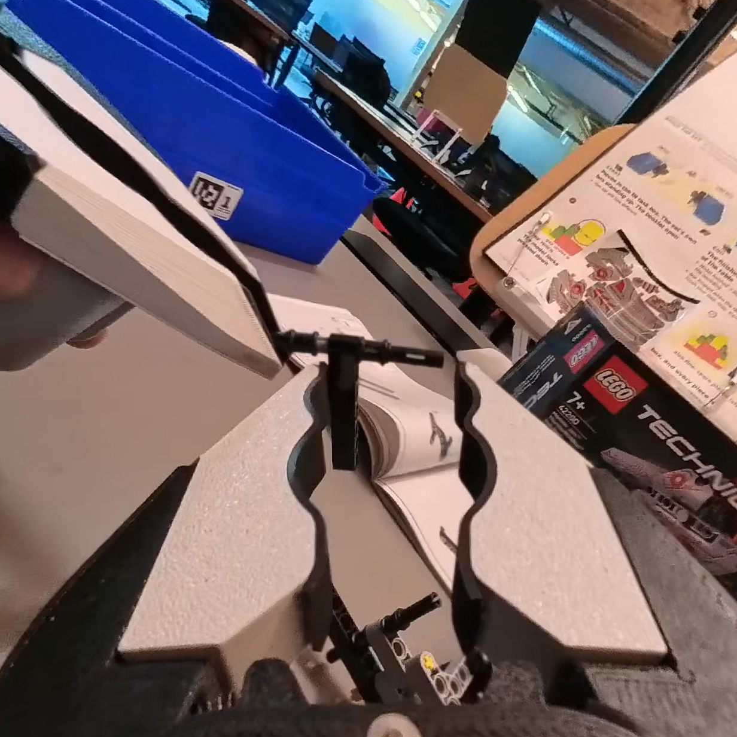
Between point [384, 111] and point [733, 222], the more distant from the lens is point [384, 111].
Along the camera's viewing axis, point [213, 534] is 7.7 cm out.
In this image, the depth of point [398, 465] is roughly 27.6 cm.
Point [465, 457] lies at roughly 10.5 cm from the camera.
